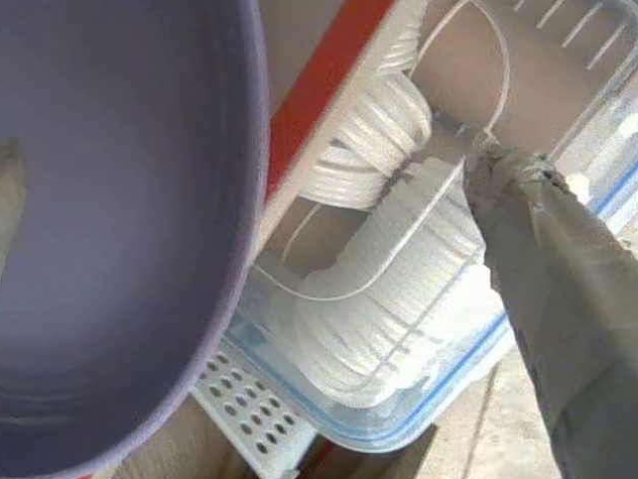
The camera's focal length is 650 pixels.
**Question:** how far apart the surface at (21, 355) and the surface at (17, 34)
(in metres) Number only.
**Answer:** 0.092

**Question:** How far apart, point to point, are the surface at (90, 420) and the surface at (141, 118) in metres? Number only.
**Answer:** 0.076

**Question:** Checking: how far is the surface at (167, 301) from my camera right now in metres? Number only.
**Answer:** 0.152

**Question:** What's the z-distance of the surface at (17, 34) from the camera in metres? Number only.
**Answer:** 0.167

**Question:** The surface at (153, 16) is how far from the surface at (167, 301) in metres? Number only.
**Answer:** 0.066

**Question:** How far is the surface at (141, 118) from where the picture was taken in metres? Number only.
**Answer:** 0.149

